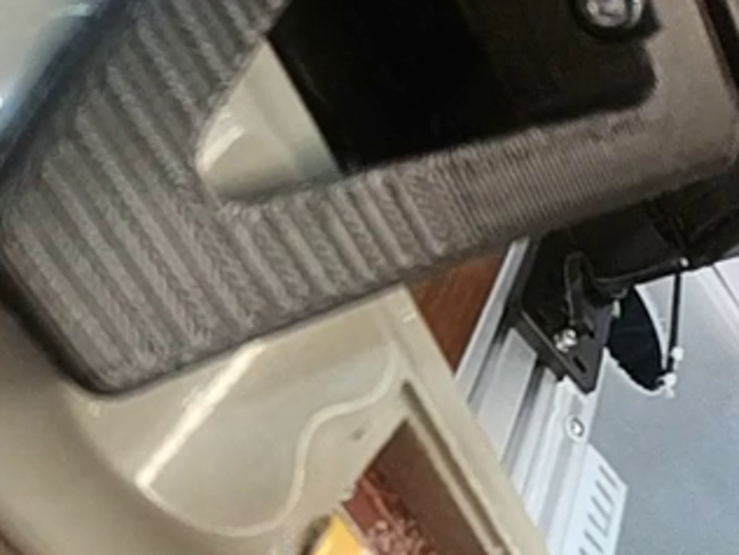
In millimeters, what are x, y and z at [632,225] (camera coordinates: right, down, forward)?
(144, -28, 416)

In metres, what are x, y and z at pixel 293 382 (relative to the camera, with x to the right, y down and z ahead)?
(-0.006, 0.009, 0.066)

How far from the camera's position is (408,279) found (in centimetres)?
6.3

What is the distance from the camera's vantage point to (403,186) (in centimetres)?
6.2

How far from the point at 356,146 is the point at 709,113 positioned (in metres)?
0.042

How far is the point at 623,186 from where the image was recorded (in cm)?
7.6

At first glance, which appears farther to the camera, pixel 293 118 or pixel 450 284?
pixel 450 284

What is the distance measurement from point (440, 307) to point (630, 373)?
163 millimetres

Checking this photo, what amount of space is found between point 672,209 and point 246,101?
0.366 meters

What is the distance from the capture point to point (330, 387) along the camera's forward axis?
0.226 ft

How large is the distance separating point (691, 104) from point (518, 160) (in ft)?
0.086

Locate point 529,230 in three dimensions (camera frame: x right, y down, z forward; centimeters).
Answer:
(1.5, -0.4, 7.1)

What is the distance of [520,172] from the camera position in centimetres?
6.8

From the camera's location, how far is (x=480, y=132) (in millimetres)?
93

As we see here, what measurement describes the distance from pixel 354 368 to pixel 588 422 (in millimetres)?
358

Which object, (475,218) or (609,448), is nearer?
(475,218)

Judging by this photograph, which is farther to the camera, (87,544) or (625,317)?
(625,317)

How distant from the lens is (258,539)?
6.2 centimetres

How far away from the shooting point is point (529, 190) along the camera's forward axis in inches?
2.72

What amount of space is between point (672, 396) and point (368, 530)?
45.1 cm

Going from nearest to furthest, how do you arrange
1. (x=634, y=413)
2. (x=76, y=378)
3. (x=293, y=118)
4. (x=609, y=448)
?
(x=76, y=378)
(x=293, y=118)
(x=609, y=448)
(x=634, y=413)

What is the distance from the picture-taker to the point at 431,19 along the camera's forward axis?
8.9 cm

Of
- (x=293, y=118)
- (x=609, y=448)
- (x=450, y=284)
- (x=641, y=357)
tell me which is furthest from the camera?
(x=641, y=357)
